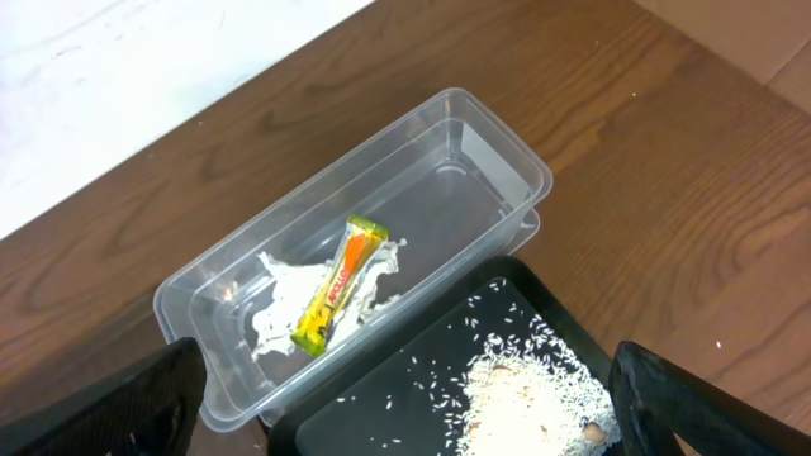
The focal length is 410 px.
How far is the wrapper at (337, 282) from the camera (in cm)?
37.9
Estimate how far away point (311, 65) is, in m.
0.541
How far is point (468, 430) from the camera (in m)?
0.353
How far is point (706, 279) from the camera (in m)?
0.383
